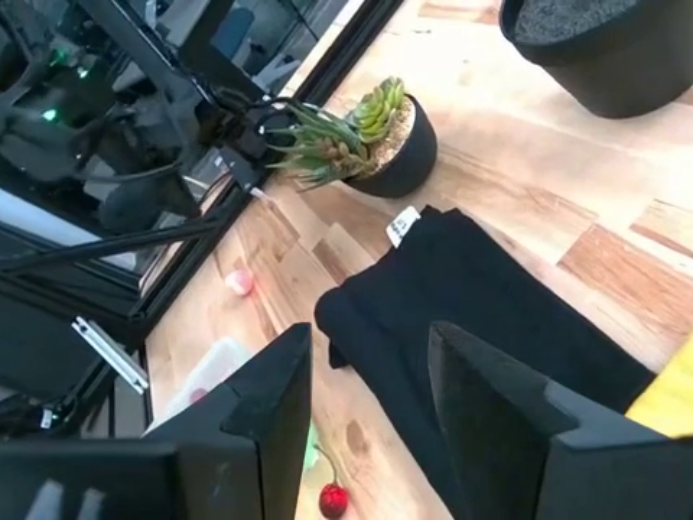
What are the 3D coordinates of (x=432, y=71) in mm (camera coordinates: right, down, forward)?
(98, -215, 537)

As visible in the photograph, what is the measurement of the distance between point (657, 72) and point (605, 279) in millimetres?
133

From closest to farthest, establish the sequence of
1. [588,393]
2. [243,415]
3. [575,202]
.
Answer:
1. [243,415]
2. [588,393]
3. [575,202]

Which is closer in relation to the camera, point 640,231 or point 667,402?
point 667,402

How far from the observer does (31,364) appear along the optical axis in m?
2.59

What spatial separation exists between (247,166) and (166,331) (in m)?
0.28

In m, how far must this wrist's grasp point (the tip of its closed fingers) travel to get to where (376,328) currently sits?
0.28

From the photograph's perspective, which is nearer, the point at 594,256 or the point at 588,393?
the point at 588,393

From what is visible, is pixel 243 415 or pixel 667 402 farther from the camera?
pixel 667 402

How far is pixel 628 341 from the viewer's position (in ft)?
0.89

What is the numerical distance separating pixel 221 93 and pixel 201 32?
0.54m

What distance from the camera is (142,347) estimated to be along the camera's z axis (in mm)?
748

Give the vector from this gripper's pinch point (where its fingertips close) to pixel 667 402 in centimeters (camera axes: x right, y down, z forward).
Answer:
(15.3, 5.3, 12.8)

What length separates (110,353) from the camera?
68.1cm

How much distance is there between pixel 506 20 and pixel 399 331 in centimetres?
23.9

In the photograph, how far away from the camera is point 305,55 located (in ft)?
10.44

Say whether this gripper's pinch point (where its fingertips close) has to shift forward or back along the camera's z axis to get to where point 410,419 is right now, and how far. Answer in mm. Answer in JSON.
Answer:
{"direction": "forward", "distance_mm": 221}

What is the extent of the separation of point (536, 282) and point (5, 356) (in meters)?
3.02

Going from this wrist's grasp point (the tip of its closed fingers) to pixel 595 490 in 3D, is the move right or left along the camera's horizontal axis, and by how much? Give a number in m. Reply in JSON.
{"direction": "right", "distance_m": 0.019}

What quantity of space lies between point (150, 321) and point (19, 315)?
0.592ft

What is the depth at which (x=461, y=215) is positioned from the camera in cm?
39.6

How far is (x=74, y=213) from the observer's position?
10.945ft

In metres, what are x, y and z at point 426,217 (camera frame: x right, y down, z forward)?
(0.071, -0.038, 0.418)

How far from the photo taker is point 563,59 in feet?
0.96

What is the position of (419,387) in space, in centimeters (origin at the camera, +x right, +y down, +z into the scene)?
(5.2, 9.2, 33.8)

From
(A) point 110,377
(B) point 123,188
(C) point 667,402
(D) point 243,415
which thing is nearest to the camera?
(D) point 243,415

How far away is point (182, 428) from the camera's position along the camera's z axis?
0.198ft
